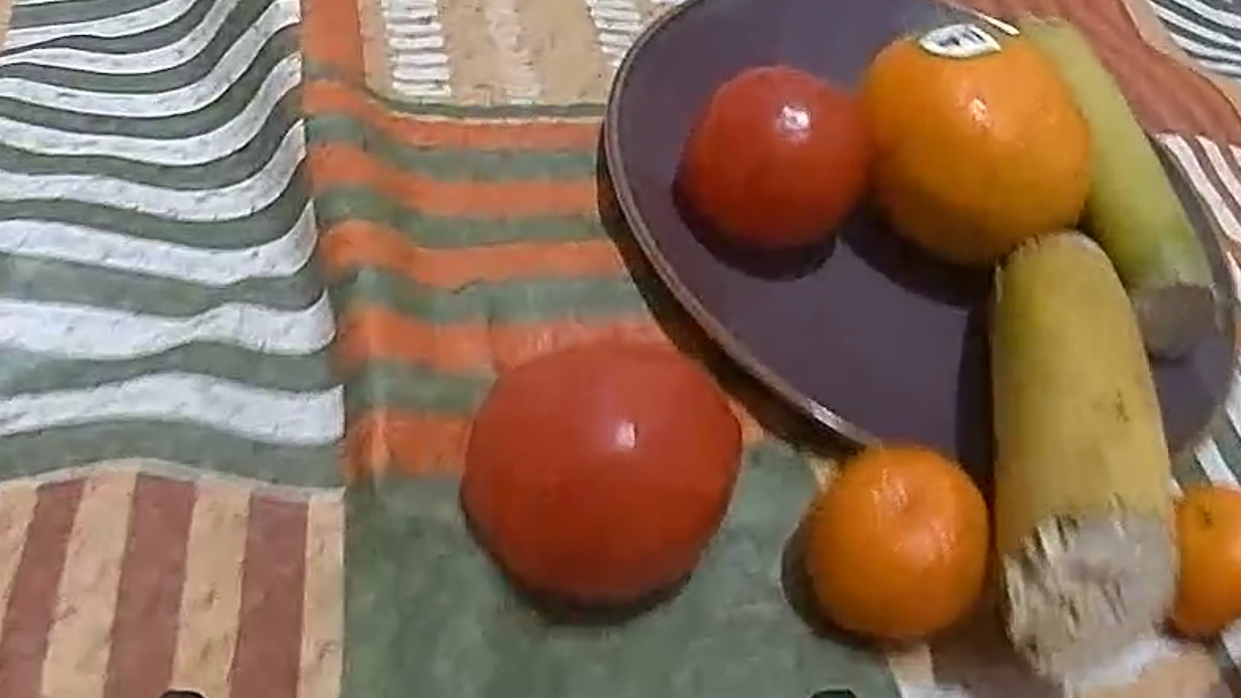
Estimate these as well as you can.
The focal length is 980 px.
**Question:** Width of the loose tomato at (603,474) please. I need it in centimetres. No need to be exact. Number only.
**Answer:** 5

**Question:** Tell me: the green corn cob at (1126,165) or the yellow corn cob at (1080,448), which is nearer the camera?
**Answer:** yellow corn cob

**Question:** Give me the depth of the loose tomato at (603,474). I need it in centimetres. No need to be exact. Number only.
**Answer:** 16

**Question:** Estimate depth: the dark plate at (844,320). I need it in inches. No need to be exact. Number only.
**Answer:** 9

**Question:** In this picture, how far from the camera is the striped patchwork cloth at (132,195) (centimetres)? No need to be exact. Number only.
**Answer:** 24

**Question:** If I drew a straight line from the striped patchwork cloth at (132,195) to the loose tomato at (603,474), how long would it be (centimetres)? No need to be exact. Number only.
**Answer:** 16

